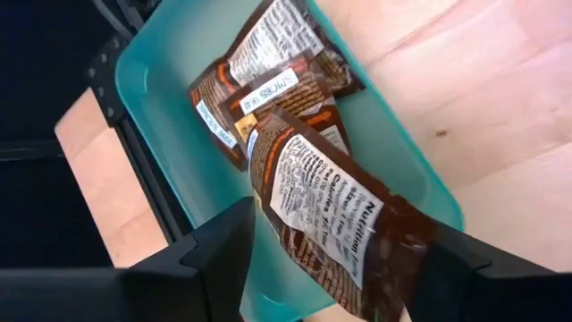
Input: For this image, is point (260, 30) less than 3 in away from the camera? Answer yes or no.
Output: No
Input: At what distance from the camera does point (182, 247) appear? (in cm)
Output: 6.8 cm
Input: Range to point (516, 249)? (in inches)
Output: 6.3 in
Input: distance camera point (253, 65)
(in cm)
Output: 18.3 cm
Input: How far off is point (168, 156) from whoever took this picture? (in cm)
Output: 18.8 cm
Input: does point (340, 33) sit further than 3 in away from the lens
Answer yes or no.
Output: Yes
